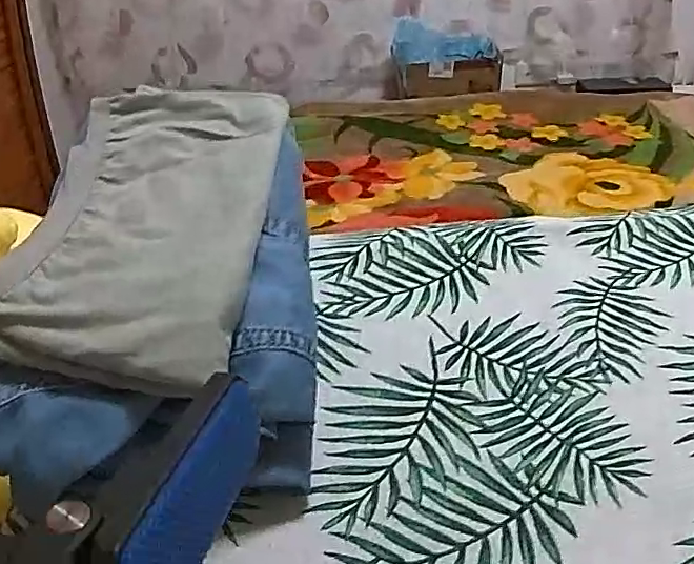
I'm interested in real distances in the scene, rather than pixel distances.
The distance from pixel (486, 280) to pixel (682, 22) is two thousand twenty-three millimetres.
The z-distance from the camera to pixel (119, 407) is two hundred sixty-three millimetres.
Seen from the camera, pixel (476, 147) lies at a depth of one thousand two hundred sixty-one millimetres.
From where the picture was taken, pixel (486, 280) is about four hundred forty-five millimetres away.
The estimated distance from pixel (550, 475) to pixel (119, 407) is two hundred six millimetres.
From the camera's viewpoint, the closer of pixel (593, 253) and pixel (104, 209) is pixel (104, 209).
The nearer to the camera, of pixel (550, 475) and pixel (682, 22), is pixel (550, 475).
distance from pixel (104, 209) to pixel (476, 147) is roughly one thousand thirty-one millimetres
